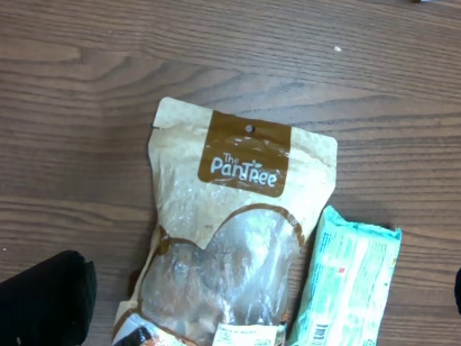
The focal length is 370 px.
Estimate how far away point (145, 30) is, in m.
0.30
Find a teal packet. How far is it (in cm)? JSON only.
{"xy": [356, 252], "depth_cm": 30.4}
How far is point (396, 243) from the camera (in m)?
0.31
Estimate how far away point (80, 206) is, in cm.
29.2
